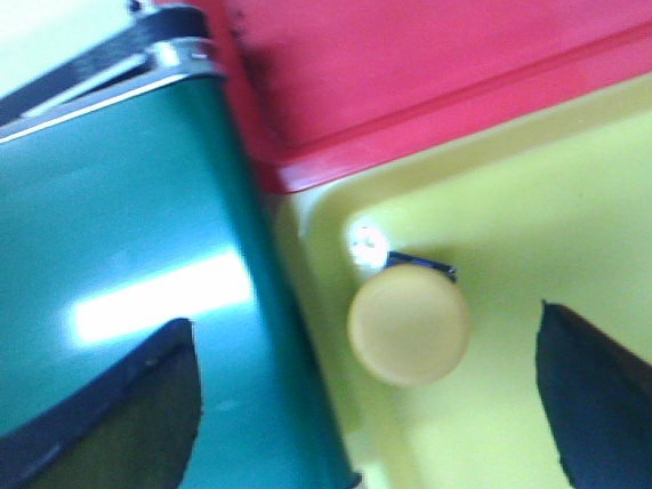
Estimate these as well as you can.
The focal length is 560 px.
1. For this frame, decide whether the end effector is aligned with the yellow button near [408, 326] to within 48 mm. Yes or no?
yes
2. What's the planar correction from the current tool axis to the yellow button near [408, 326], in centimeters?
right 1.1 cm and down 2.6 cm
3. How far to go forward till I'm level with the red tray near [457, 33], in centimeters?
around 16.3 cm
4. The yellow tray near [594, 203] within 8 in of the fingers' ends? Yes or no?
yes
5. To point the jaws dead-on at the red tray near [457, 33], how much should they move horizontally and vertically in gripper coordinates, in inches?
right 1.5 in and up 2.1 in
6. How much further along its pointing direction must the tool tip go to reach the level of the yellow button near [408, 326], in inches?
around 2.0 in
